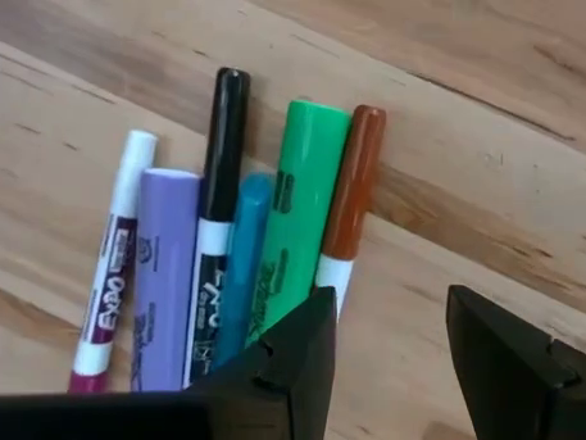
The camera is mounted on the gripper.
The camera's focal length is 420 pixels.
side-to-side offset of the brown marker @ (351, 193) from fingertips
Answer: left 0.5in
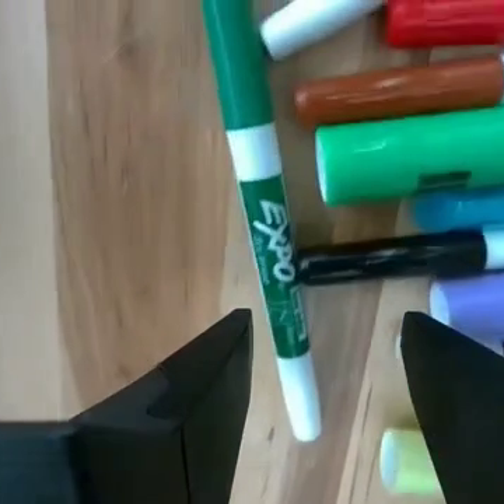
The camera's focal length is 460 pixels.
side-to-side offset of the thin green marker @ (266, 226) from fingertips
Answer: left 0.7in
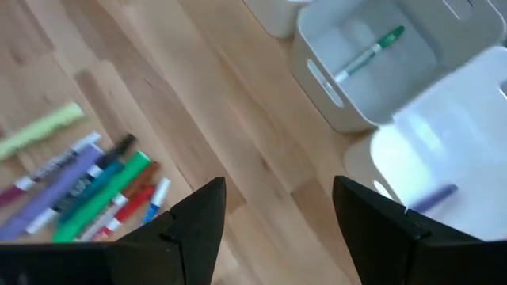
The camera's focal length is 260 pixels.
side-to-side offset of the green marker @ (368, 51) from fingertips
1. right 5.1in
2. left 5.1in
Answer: 1
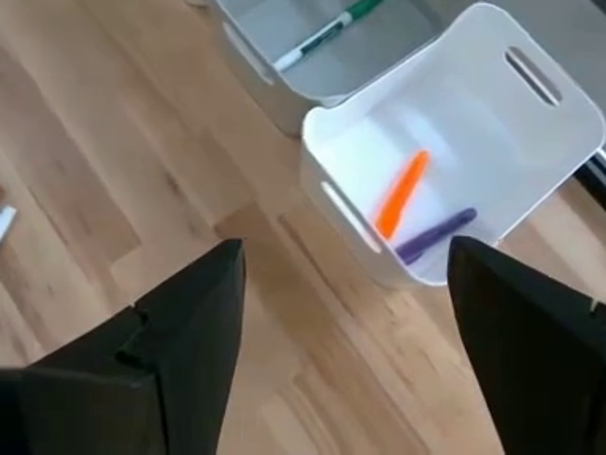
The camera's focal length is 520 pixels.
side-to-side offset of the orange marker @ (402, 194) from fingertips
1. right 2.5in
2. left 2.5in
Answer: 1
